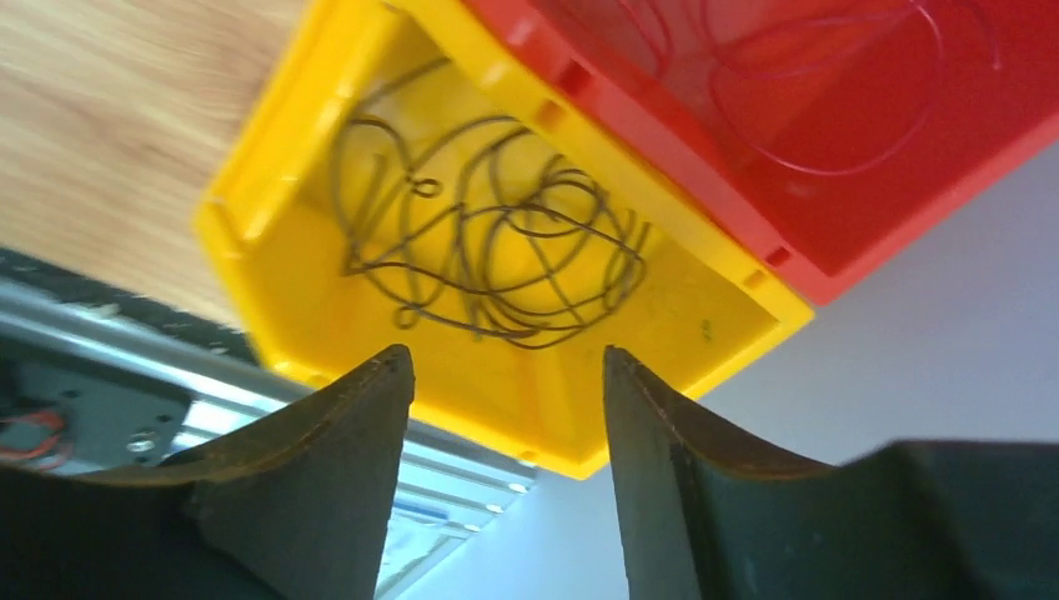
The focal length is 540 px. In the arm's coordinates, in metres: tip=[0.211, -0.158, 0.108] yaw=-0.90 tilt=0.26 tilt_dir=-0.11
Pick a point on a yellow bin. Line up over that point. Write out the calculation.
Yellow bin: at (428, 211)
Spot straight below the gripper: (468, 195)
Offset right in the image ≈ -0.017 m
Offset up in the image ≈ -0.007 m
Image right, in the arm's axes = (cos(yaw), sin(yaw)) = (cos(-0.90), sin(-0.90)) = (0.622, -0.783)
Image up, in the arm's axes = (-sin(yaw), cos(yaw)) = (0.783, 0.622)
Move = offset right × image right + offset up × image up = -0.017 × (0.622, -0.783) + (-0.007) × (0.783, 0.622) = (-0.016, 0.009) m
Goal = tip + move = (0.211, -0.158) + (-0.016, 0.009) = (0.195, -0.149) m
Distance to move = √((-0.016)² + 0.009²) = 0.018 m
Lined up before the move (within 0.02 m)? 0.018 < 0.02, so yes
